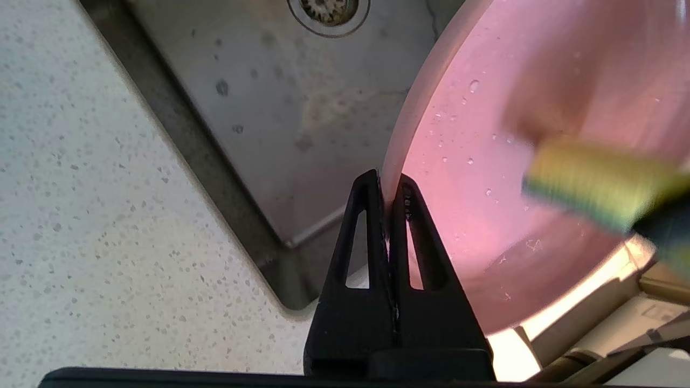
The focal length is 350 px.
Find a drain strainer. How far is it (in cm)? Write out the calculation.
Pixel: (331, 18)
Opposite edges: (296, 18), (365, 18)
Span in pixels = 365 - 296 = 69 px
Real span ≈ 10.0 cm
Distance = focal length * real span / span in pixels = 350 * 10.0 / 69 = 50.7 cm
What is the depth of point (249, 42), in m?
0.470
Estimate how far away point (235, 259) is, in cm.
24.8
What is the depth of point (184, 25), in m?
0.452
